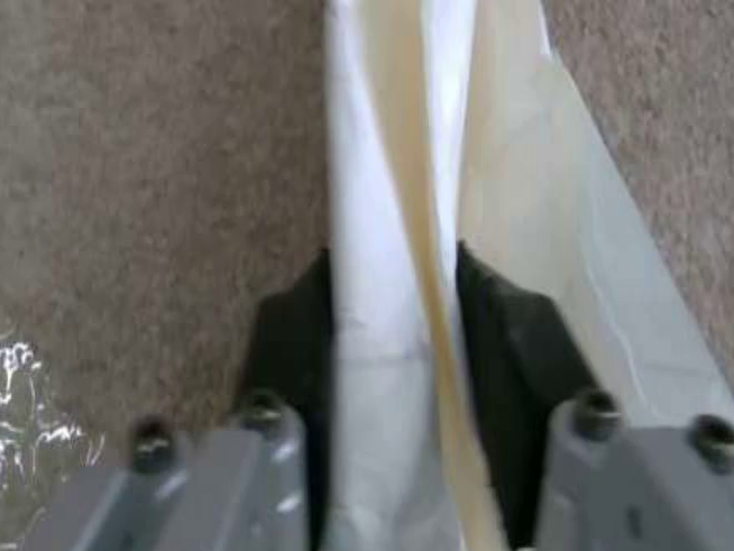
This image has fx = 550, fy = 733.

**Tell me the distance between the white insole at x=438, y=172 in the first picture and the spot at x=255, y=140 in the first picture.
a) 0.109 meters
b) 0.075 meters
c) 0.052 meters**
c) 0.052 meters

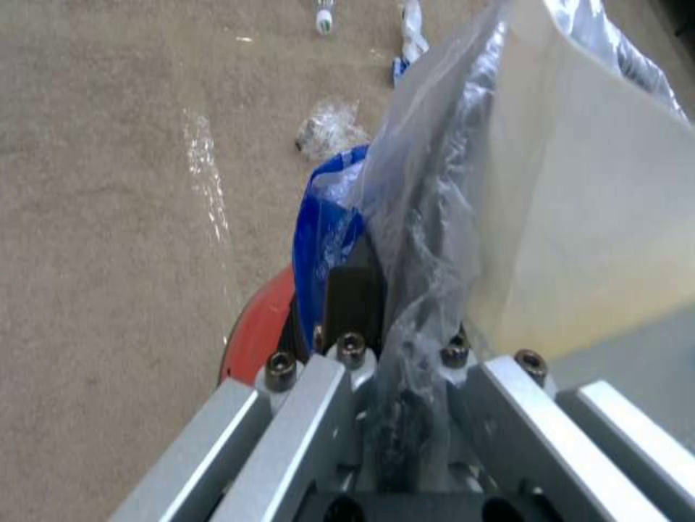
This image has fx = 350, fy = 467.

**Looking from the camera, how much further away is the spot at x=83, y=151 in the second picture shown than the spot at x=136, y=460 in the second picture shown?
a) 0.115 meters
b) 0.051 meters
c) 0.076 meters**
c) 0.076 meters

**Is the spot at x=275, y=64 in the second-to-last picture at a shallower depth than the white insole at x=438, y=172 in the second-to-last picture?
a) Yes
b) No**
b) No

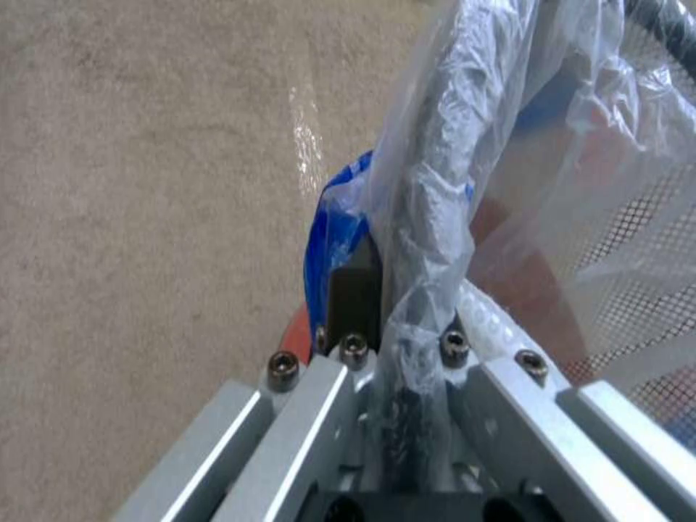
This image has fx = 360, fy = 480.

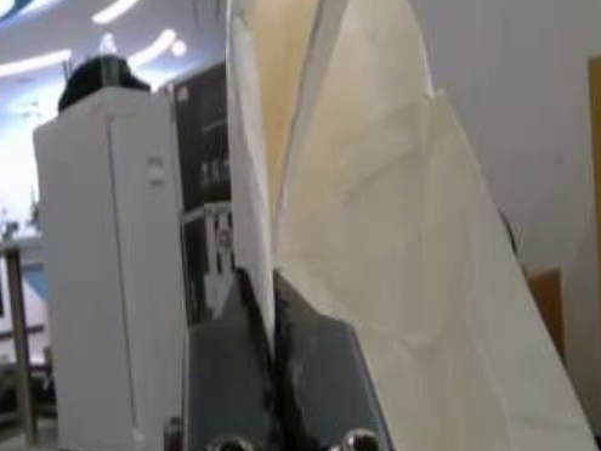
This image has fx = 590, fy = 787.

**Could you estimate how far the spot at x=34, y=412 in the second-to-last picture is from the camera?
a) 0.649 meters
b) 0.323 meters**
b) 0.323 meters

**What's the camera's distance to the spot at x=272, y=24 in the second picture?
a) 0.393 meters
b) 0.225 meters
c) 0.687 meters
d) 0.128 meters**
c) 0.687 meters

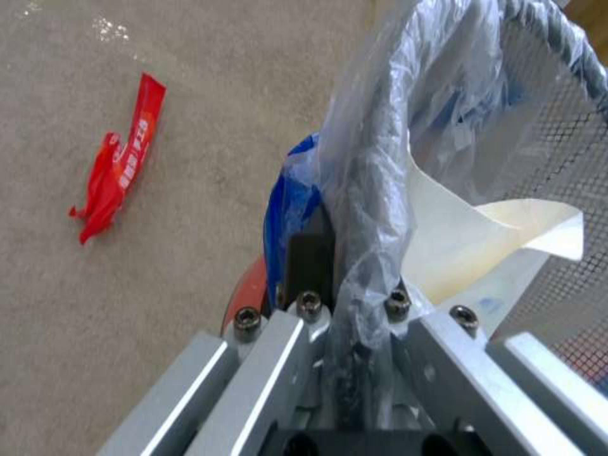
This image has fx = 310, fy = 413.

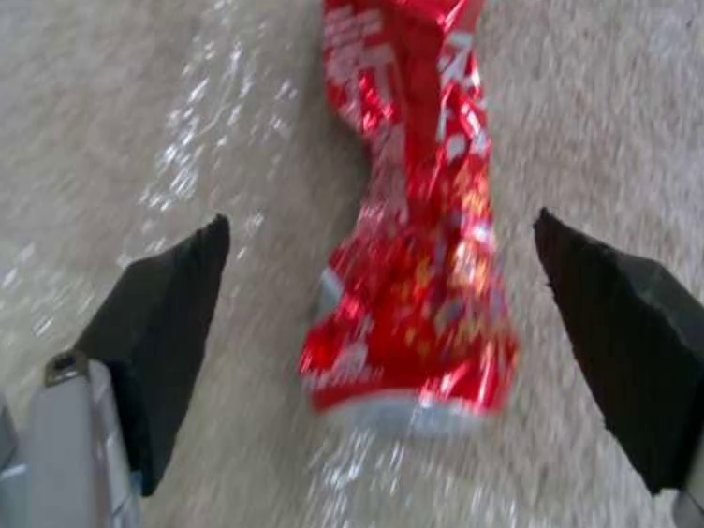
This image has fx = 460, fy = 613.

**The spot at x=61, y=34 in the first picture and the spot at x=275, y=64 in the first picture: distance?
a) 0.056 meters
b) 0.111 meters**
a) 0.056 meters

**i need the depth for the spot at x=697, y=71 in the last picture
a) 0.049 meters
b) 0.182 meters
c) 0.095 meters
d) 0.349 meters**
b) 0.182 meters

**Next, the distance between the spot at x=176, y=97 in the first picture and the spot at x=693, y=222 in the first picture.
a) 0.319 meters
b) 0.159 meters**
b) 0.159 meters

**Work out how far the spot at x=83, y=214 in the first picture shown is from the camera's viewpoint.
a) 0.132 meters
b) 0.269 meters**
a) 0.132 meters

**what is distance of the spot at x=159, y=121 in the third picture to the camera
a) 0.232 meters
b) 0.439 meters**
b) 0.439 meters

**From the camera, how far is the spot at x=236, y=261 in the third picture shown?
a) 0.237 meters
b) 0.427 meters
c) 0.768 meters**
b) 0.427 meters

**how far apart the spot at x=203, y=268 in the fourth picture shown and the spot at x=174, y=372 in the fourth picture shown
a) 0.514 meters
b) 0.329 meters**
a) 0.514 meters

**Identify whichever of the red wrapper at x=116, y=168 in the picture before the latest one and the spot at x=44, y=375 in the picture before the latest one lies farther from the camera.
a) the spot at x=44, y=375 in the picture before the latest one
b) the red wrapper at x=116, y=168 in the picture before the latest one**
b) the red wrapper at x=116, y=168 in the picture before the latest one

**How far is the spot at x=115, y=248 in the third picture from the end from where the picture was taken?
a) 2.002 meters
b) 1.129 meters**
a) 2.002 meters

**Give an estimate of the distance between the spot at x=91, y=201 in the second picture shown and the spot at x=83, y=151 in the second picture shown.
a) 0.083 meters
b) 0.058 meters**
b) 0.058 meters

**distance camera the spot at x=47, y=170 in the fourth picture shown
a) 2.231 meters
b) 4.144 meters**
a) 2.231 meters

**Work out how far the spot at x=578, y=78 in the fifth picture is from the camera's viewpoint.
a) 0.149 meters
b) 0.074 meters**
a) 0.149 meters

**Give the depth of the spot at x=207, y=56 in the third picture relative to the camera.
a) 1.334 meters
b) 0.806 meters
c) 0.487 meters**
c) 0.487 meters

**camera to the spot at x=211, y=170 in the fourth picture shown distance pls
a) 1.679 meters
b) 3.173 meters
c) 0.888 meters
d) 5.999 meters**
b) 3.173 meters

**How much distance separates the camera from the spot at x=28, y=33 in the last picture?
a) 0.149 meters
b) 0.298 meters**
a) 0.149 meters

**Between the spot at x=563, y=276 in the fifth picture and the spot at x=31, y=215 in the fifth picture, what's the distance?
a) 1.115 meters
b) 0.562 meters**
b) 0.562 meters

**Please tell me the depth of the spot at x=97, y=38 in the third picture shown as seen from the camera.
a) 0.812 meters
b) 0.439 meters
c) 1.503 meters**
b) 0.439 meters

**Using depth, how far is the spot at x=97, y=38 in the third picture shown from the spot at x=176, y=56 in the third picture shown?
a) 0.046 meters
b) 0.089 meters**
b) 0.089 meters

